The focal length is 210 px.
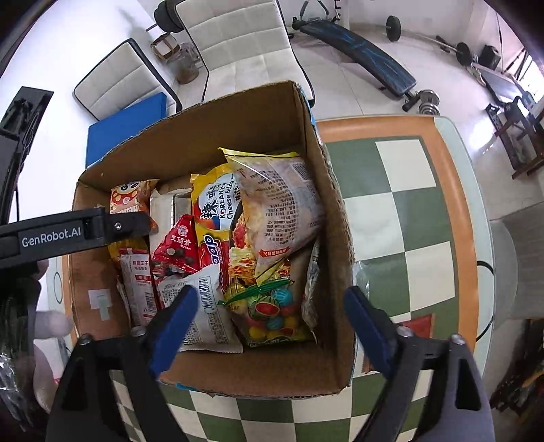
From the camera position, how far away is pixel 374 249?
0.736 feet

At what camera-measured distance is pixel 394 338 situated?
0.06 metres

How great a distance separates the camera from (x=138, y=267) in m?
0.23

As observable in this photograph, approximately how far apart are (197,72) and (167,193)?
1839 mm

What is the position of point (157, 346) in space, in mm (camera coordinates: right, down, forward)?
(-45, 46, 65)

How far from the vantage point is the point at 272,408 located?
0.20m

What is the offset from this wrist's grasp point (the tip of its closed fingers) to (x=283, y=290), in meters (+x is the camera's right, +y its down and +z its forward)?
(0.010, 0.018, 0.059)

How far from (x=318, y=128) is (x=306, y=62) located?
4.567 ft

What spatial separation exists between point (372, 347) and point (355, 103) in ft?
4.25

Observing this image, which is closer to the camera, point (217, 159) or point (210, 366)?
point (210, 366)

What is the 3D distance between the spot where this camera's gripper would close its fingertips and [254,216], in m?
0.07

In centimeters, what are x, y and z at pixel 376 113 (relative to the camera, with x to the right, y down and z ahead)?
(61.0, -67.8, 95.1)

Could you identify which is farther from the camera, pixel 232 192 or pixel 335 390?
pixel 232 192

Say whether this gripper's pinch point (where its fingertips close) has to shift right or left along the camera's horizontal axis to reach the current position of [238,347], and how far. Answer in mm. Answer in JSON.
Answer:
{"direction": "left", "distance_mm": 36}

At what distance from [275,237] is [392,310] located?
17.2 centimetres

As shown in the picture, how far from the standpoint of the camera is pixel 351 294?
0.10 metres

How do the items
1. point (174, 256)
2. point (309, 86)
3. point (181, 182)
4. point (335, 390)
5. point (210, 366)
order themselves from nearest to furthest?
1. point (335, 390)
2. point (210, 366)
3. point (174, 256)
4. point (181, 182)
5. point (309, 86)

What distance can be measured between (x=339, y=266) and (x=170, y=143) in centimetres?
19.9

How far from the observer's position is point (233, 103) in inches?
6.01

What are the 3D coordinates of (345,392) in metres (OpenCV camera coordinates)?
(0.094, 0.203, 0.192)

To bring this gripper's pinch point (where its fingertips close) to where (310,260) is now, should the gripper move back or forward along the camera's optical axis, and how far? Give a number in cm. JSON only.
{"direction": "forward", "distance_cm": 5.9}

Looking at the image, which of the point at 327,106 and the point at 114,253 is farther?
the point at 327,106

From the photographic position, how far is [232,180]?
0.709 ft

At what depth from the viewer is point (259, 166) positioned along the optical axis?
15.6cm

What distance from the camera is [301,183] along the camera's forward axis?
0.17 metres

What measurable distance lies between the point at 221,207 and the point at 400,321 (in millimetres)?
245

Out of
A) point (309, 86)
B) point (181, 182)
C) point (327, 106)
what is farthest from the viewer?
point (327, 106)
